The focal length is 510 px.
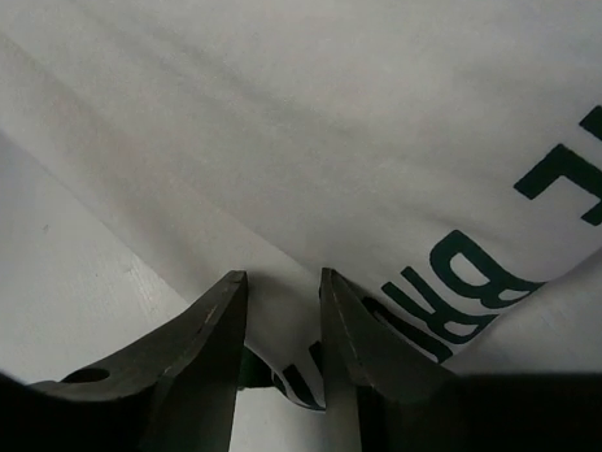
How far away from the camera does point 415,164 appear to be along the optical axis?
101mm

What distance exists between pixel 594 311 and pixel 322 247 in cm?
6.4

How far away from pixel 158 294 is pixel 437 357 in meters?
0.13

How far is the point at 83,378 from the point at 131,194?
96mm

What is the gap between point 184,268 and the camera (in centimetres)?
16.5

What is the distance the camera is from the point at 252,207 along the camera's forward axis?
5.36 inches

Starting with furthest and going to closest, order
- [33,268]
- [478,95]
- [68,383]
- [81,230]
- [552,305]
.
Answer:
[33,268]
[81,230]
[552,305]
[478,95]
[68,383]

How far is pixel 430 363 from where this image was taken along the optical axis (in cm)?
8.3

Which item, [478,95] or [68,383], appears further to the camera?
[478,95]

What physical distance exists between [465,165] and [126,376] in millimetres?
69

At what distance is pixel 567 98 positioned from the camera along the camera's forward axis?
83mm

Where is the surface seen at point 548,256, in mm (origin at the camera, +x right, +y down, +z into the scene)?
(49, 6, 100)

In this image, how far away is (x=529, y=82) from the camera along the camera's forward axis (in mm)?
85

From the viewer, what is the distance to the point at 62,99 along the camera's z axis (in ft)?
0.51

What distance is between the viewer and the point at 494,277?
0.359 feet

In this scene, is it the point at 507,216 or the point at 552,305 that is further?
the point at 552,305

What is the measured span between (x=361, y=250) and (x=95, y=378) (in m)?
0.07

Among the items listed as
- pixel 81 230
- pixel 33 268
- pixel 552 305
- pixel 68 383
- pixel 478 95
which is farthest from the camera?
pixel 33 268

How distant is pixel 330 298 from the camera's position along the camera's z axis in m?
0.12

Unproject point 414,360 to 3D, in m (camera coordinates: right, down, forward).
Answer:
(0.019, 0.022, 0.084)

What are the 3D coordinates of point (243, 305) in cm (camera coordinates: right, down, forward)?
(-1.5, 2.1, 13.4)

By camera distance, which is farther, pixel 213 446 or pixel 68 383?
pixel 213 446

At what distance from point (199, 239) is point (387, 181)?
7.1 centimetres
